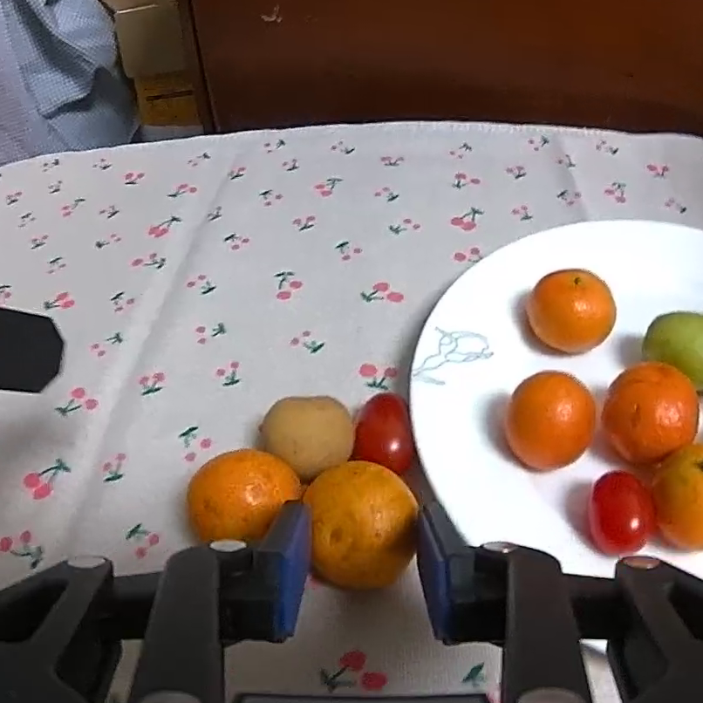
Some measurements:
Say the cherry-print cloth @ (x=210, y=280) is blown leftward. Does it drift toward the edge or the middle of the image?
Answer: the edge
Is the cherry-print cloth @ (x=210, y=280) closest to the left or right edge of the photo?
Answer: left
